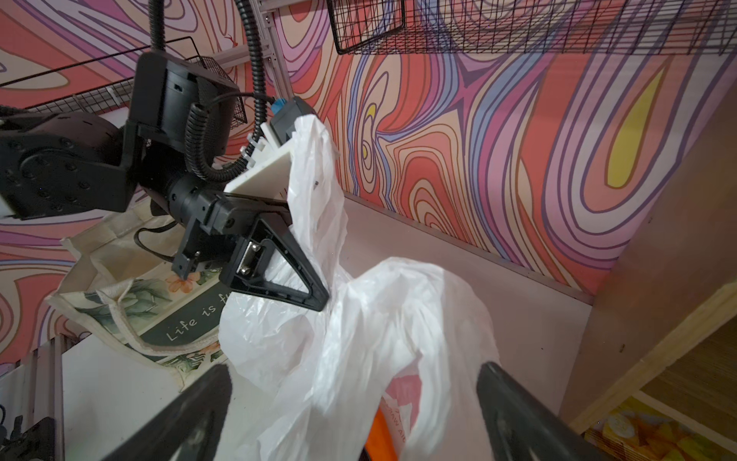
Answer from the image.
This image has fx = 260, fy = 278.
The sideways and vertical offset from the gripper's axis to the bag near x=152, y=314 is 280 millimeters to the left and 175 millimeters down.
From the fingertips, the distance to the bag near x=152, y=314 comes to 394 millimeters.
